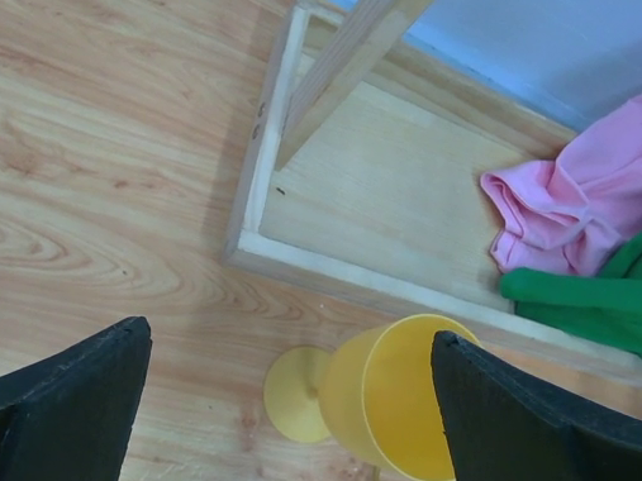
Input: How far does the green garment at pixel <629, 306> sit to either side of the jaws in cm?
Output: right by 26.7
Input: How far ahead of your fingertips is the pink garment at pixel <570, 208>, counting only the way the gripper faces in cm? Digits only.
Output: 27.6
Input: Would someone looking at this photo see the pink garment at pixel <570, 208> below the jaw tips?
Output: no
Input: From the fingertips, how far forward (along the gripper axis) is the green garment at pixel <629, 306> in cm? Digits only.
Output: 15.3
